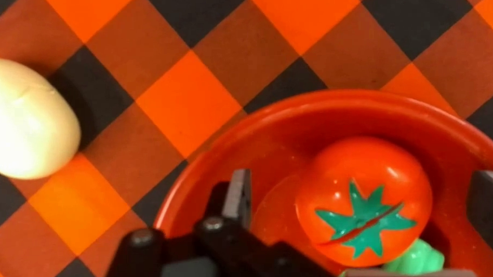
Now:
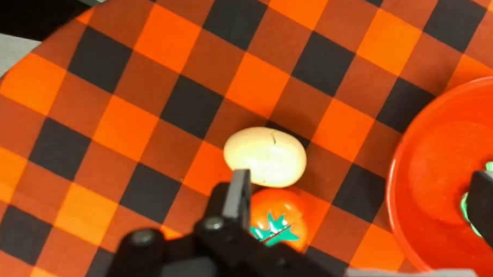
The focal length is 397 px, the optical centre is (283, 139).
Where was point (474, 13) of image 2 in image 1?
[451, 6]
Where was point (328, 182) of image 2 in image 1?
[135, 176]
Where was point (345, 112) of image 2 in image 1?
[198, 80]
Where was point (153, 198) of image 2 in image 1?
out of view
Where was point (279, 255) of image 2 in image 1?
on the gripper
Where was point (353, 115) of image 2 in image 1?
[211, 88]
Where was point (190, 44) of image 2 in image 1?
out of view
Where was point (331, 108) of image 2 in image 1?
[183, 64]
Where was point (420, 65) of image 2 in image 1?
[339, 53]
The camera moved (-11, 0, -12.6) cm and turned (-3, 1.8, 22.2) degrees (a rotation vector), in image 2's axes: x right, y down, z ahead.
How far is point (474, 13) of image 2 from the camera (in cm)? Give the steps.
Same point in image 1: (451, 6)
Lens distortion: small
Corrected for the turn = (451, 6) rotated by (3, -1.8, -22.2) degrees = (373, -68)
Shift in x = 373 - 474 = -101 px
Pixels from centre = 373 - 283 = 90 px
Depth = (focal length · move right - pixels from centre · move ahead) / shift = (397 · (-11) - 90 · (-12.6)) / (-101) = (-4367 - (-1134)) / (-101) = -3233 / (-101) = 32.0 cm
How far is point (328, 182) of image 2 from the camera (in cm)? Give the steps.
Same point in image 1: (135, 176)
Lens distortion: small
Corrected for the turn = (135, 176) rotated by (3, -1.8, -22.2) degrees = (143, 212)
Shift in x = 143 - 328 = -185 px
Pixels from centre = 143 - 283 = -140 px
Depth = (focal length · move right - pixels from centre · move ahead) / shift = (397 · (-11) - (-140) · (-12.6)) / (-185) = (-4367 - 1764) / (-185) = -6131 / (-185) = 33.1 cm
